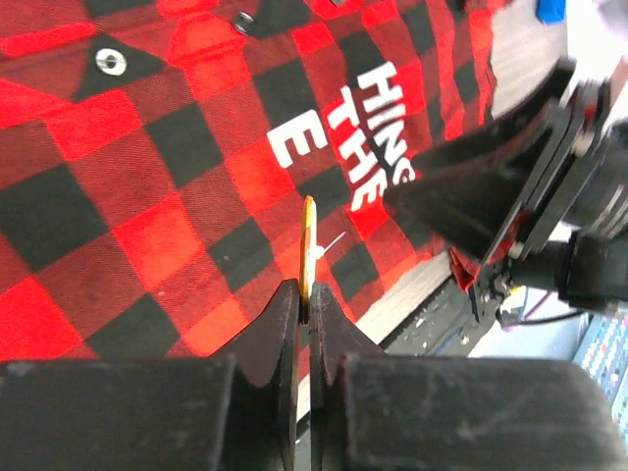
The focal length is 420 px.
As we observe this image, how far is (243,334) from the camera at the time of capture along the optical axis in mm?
93

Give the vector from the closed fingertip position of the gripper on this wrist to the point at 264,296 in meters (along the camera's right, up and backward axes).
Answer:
(-0.029, -0.023, -0.139)

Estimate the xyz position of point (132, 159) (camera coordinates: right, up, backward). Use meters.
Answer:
(-0.093, 0.039, -0.215)

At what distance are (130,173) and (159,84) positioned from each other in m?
0.049

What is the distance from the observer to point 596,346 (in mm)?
791

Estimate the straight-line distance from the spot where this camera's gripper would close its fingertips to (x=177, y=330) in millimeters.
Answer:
124

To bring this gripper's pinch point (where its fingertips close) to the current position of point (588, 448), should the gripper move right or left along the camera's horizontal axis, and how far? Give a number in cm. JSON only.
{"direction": "right", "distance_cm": 2.5}

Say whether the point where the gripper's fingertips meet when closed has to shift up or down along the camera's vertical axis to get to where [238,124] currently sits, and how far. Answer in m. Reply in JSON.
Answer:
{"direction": "up", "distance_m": 0.086}

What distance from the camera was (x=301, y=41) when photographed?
10.81 inches

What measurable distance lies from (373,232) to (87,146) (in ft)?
0.717

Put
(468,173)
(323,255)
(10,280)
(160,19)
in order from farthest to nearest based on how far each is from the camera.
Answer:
1. (323,255)
2. (468,173)
3. (160,19)
4. (10,280)

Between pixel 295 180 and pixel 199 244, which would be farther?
pixel 295 180

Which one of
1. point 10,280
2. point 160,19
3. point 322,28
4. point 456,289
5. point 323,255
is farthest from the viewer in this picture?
point 456,289

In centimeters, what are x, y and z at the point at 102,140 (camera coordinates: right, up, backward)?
(-10.3, 4.6, -20.4)

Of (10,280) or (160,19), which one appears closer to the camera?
(10,280)

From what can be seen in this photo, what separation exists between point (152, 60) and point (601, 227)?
0.260m

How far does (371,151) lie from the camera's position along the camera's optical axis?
0.330 m

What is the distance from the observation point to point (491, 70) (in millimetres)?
456

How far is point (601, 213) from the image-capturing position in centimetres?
23.2

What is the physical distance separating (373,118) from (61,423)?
32.0 centimetres

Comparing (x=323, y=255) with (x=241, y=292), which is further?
(x=323, y=255)

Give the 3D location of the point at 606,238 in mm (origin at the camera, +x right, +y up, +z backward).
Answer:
(169, -2, -244)

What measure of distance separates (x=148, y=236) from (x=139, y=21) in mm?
109

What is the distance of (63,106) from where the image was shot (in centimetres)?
19.0

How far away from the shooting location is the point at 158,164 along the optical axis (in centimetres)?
22.5

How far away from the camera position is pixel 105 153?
0.206 meters

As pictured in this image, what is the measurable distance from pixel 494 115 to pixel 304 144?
0.299 metres
